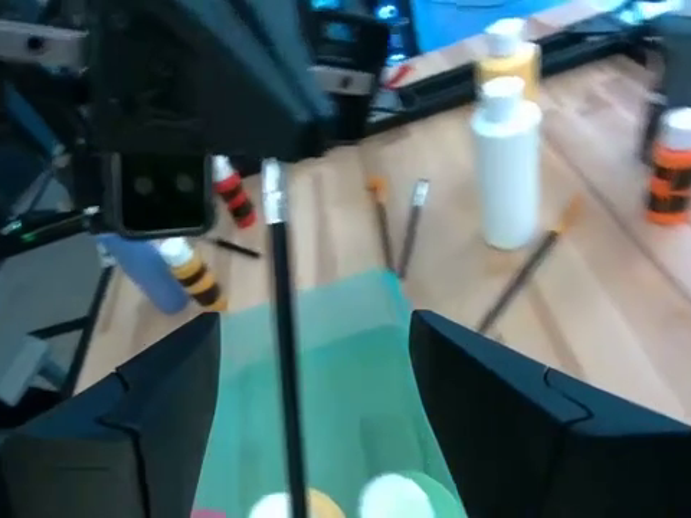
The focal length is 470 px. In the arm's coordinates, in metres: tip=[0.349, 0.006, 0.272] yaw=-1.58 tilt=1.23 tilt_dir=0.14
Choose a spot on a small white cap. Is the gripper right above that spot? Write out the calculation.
Small white cap: pixel (688, 123)
Spot straight below the gripper: (427, 509)
Gap right in the picture ≈ 0.245 m
Gap up in the picture ≈ 0.258 m
Picture right, in the arm's axes = (cos(yaw), sin(yaw)) = (cos(-1.58), sin(-1.58)) = (-0.009, -1.000)
Picture up, in the arm's axes = (-sin(yaw), cos(yaw)) = (1.000, -0.009)
Move = gap right × picture right + gap up × picture up = 0.245 × (-0.009, -1.000) + 0.258 × (1.000, -0.009) = (0.256, -0.247) m
Target = tip + move = (0.349, 0.006) + (0.256, -0.247) = (0.605, -0.241) m
Distance to move = √(0.256² + (-0.247)²) = 0.356 m
Lined up (within 0.02 m)? 0.356 ≥ 0.02, so no
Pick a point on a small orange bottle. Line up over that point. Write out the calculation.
Small orange bottle: pixel (681, 153)
Spot straight below the gripper: (427, 509)
Gap right in the picture ≈ 0.239 m
Gap up in the picture ≈ 0.252 m
Picture right, in the arm's axes = (cos(yaw), sin(yaw)) = (cos(-1.58), sin(-1.58)) = (-0.009, -1.000)
Picture up, in the arm's axes = (-sin(yaw), cos(yaw)) = (1.000, -0.009)
Move = gap right × picture right + gap up × picture up = 0.239 × (-0.009, -1.000) + 0.252 × (1.000, -0.009) = (0.250, -0.241) m
Target = tip + move = (0.349, 0.006) + (0.250, -0.241) = (0.599, -0.235) m
Distance to move = √(0.250² + (-0.241)²) = 0.347 m
Lined up already (within 0.02 m)? 0.347 ≥ 0.02, so no
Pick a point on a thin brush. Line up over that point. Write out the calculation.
Thin brush: pixel (573, 209)
Spot straight below the gripper: (427, 509)
Gap right in the picture ≈ 0.180 m
Gap up in the picture ≈ 0.299 m
Picture right, in the arm's axes = (cos(yaw), sin(yaw)) = (cos(-1.58), sin(-1.58)) = (-0.009, -1.000)
Picture up, in the arm's axes = (-sin(yaw), cos(yaw)) = (1.000, -0.009)
Move = gap right × picture right + gap up × picture up = 0.180 × (-0.009, -1.000) + 0.299 × (1.000, -0.009) = (0.297, -0.183) m
Target = tip + move = (0.349, 0.006) + (0.297, -0.183) = (0.646, -0.177) m
Distance to move = √(0.297² + (-0.183)²) = 0.349 m
Lined up already (within 0.02 m)? 0.349 ≥ 0.02, so no
